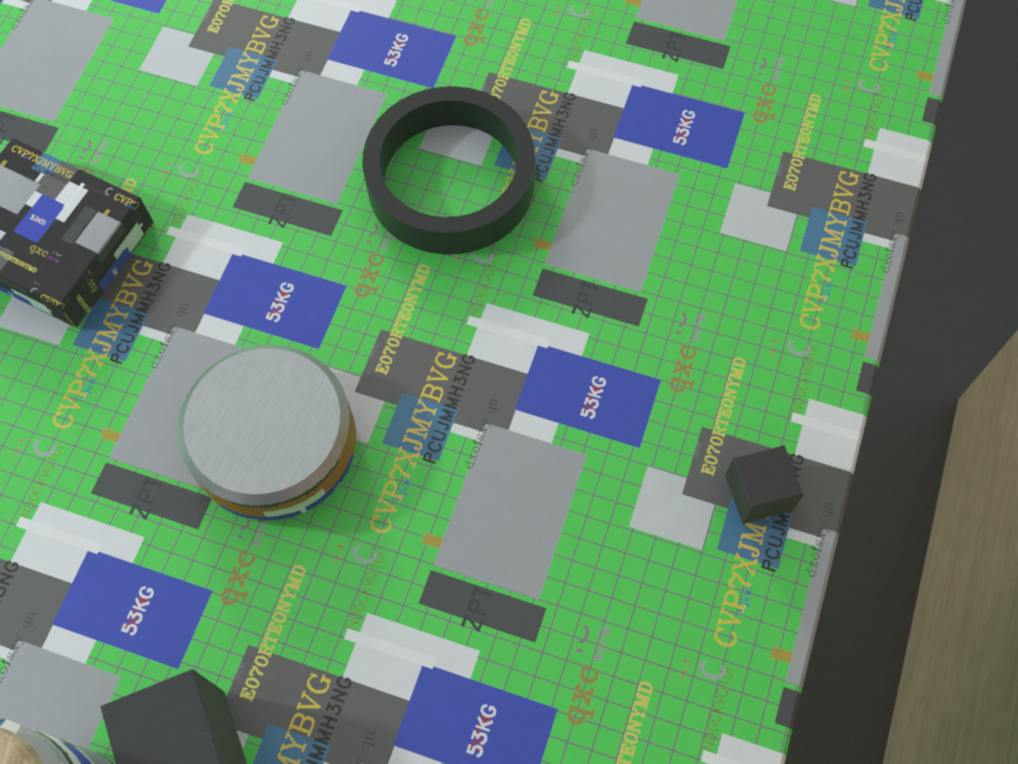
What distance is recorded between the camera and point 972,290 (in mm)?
1527

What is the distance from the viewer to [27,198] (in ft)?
2.150

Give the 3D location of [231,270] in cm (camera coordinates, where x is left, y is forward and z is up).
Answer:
(15.3, 66.8, 6.2)

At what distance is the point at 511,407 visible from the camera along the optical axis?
63.3 cm

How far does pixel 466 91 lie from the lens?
68.4cm

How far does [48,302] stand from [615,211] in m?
0.309

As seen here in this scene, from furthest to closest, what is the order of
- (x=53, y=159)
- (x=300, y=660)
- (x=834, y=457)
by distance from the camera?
(x=53, y=159) > (x=834, y=457) > (x=300, y=660)

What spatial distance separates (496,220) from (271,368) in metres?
0.146

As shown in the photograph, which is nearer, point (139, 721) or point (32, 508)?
point (139, 721)

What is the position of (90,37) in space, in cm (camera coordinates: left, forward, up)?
(25.3, 73.3, 20.8)

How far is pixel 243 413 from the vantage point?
0.596m

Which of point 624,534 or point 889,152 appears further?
point 889,152

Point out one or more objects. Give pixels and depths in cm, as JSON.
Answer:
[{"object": "can", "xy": [267, 432], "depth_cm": 59.2}, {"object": "box", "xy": [62, 233], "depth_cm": 64.6}]

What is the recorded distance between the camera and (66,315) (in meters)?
0.639

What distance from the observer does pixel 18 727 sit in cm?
47.3

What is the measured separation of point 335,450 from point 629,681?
17.9cm

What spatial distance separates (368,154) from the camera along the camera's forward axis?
0.668 metres

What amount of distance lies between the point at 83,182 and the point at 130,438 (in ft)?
0.475
